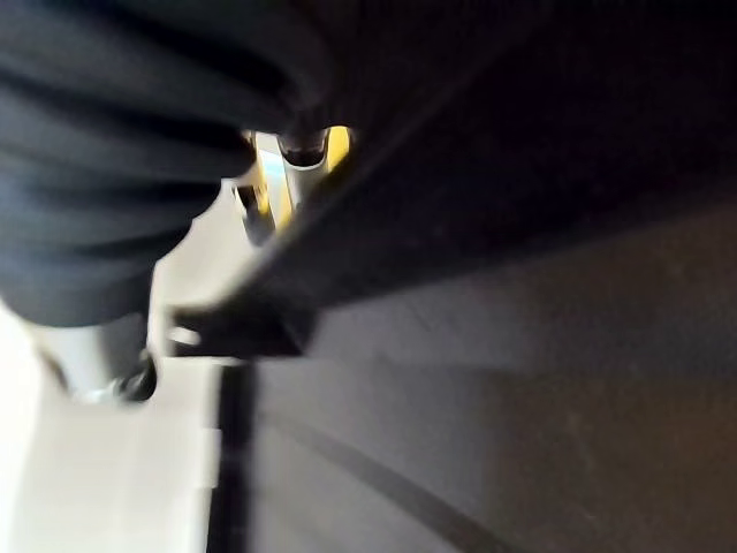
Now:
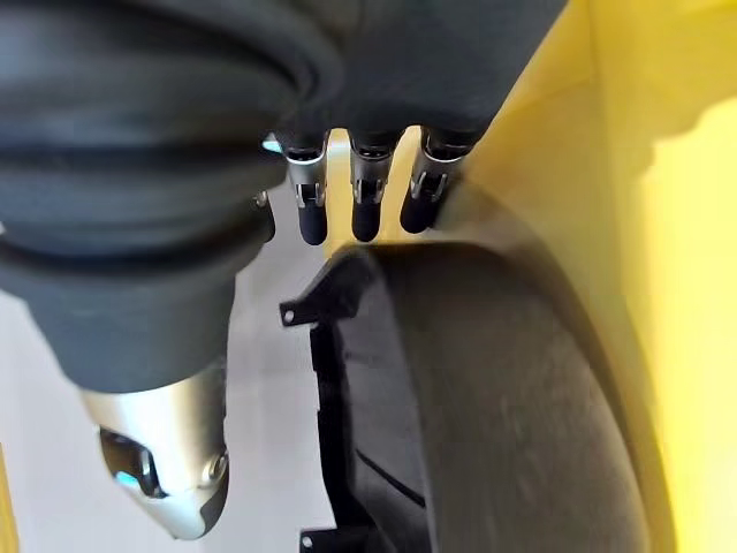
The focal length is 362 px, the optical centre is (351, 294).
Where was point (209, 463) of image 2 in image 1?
on the gripper
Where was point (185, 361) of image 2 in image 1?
on the gripper
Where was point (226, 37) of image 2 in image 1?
on the gripper
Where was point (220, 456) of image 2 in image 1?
on the gripper
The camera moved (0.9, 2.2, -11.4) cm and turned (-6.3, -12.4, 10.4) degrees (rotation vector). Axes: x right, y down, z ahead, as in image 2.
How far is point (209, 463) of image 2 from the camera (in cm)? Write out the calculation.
Same point in image 1: it moves with the camera, so can't triangulate
Depth by eye ≈ 10.2 cm
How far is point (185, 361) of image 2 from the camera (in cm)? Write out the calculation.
Same point in image 1: it moves with the camera, so can't triangulate
Depth by eye ≈ 7.5 cm
